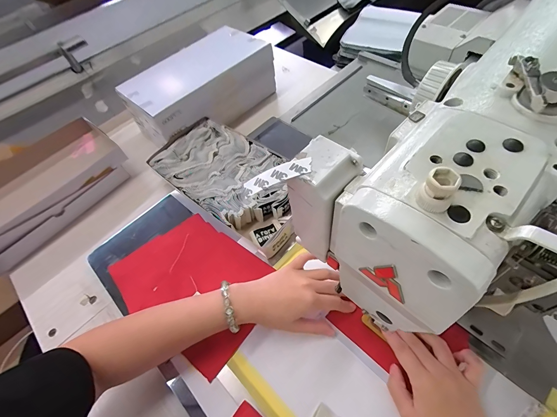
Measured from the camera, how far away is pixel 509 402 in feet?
1.05

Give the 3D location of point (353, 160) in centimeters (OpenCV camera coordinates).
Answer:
(5.8, -3.7, 22.2)

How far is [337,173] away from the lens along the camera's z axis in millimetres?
219

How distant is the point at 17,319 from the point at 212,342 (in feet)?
1.85

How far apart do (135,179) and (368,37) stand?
2.751 feet

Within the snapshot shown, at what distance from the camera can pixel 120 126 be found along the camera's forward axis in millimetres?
711

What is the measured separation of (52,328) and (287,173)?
0.47 m

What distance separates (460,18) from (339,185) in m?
0.74

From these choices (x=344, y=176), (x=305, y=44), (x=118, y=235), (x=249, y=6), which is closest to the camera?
(x=344, y=176)

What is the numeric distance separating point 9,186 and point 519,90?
77.4 centimetres

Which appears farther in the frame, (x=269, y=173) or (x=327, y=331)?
(x=327, y=331)

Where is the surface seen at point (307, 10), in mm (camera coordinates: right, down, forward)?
(130, -879, 1276)

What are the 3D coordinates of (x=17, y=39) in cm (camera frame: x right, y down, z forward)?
(-110.4, -71.6, 121.9)

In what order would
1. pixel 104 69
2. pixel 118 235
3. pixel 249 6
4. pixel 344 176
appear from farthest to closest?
1. pixel 249 6
2. pixel 104 69
3. pixel 118 235
4. pixel 344 176

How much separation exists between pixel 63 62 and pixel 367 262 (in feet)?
3.73

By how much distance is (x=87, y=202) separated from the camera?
0.56 meters

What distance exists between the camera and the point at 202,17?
3.777ft

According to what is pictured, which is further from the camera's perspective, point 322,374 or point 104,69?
point 104,69

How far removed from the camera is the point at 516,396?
1.055ft

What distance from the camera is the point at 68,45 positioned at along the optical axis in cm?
88.6

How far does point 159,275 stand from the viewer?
1.456 ft

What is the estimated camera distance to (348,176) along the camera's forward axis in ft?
0.73

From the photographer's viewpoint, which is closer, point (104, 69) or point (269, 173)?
point (269, 173)
